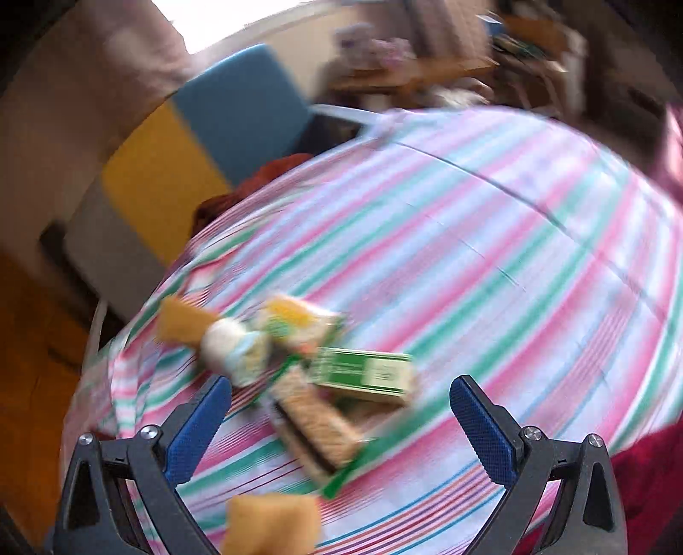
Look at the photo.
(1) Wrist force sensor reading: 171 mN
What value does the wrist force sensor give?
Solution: The wrist force sensor reads 171 mN.
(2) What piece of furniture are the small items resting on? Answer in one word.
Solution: Table
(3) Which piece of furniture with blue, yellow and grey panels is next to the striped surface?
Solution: A chair
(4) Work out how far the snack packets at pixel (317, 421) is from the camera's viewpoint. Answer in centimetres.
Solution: 17 centimeters.
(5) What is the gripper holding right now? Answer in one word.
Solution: Nothing
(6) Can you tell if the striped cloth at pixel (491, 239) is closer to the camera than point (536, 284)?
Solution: No.
